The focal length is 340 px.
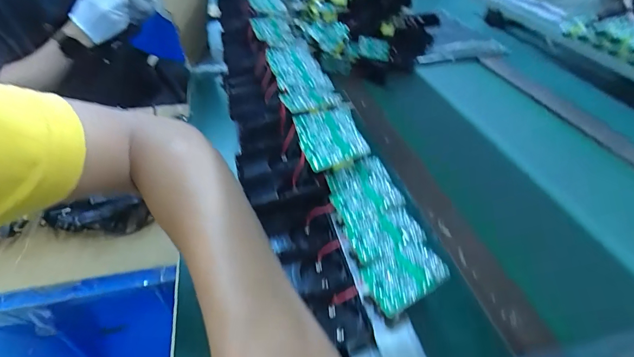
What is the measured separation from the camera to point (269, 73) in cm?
49.7

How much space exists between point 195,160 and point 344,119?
17.6cm

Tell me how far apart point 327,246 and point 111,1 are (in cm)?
70.0

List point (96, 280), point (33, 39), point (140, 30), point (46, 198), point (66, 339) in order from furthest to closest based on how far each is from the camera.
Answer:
1. point (140, 30)
2. point (33, 39)
3. point (66, 339)
4. point (96, 280)
5. point (46, 198)

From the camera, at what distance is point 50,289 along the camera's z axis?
1.234 feet

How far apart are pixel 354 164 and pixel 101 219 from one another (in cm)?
31.9

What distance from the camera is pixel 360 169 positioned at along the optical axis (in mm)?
360

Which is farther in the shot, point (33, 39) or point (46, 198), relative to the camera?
point (33, 39)

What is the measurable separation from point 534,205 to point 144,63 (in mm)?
964

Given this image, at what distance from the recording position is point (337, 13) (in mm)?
731

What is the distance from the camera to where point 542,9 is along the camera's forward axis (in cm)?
95.0

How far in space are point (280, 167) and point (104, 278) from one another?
23.3 cm

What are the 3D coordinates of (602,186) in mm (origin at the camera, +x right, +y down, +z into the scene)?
(476, 12, 568)

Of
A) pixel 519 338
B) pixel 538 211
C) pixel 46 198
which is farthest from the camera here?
pixel 538 211

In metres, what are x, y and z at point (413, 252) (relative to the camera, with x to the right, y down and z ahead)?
(0.079, 0.061, 0.281)

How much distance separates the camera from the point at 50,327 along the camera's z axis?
40.5 centimetres

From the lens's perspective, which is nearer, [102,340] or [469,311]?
[469,311]

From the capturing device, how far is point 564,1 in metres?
1.20

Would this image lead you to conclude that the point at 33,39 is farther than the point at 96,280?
Yes

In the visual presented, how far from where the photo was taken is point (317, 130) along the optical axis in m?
0.37

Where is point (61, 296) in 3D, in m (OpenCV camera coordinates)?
(-0.279, 0.128, 0.379)

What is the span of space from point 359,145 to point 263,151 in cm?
10.4

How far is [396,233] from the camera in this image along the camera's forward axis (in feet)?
0.97
